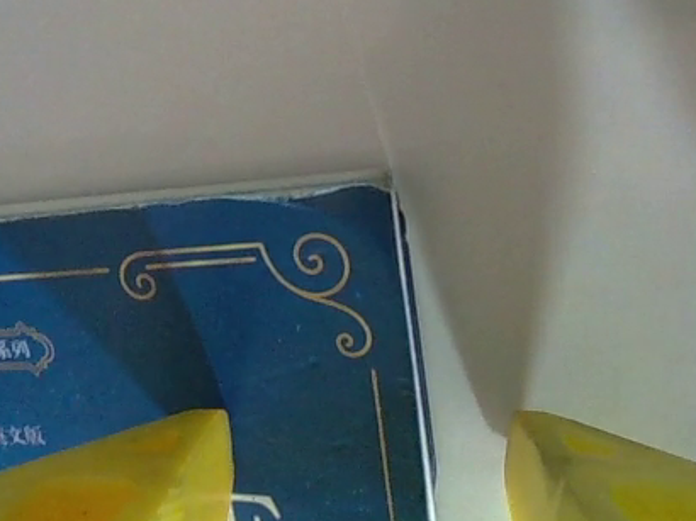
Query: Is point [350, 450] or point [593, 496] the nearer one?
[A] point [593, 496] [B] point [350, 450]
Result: A
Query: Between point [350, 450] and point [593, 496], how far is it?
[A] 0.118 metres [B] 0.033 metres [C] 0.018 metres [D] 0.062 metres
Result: B
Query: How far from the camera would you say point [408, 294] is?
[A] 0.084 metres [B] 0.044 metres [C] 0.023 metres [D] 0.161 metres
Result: A
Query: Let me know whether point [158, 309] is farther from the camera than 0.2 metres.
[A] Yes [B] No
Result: B
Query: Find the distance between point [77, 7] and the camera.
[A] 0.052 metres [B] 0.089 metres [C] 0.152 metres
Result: B
